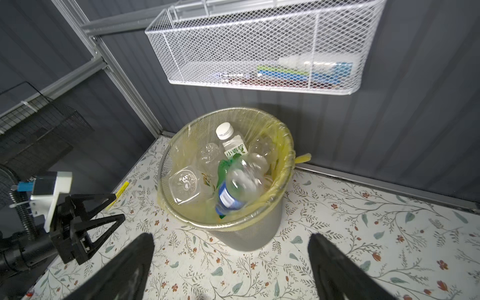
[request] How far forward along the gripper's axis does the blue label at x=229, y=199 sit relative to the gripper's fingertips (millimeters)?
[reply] 155 mm.
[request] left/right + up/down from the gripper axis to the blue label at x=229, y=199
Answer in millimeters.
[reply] 8 mm left / 113 mm down.
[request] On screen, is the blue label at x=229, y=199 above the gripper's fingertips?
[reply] Yes.
